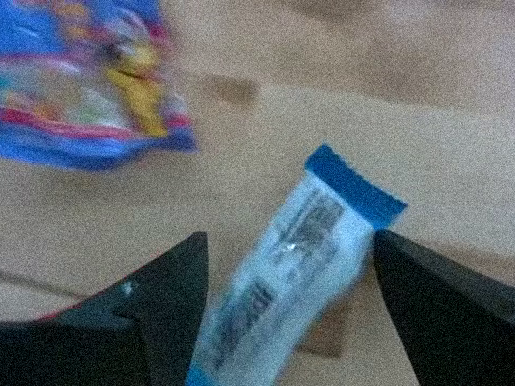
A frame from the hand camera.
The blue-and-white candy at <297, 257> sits 0.4cm from the gripper's fingertips.
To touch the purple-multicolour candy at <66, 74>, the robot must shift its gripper 8.2cm left, 5.1cm up and 3.2cm forward.
